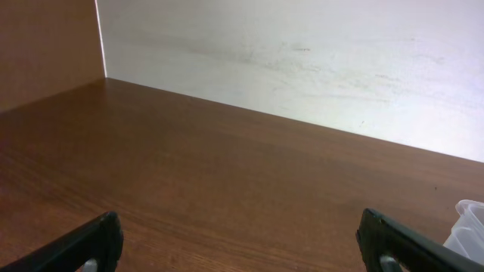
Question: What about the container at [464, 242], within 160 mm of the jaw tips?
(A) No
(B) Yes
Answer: (A) No

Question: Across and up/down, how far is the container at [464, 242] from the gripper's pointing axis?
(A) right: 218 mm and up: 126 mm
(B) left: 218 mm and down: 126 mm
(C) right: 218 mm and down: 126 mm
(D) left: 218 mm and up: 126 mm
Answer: (C) right: 218 mm and down: 126 mm

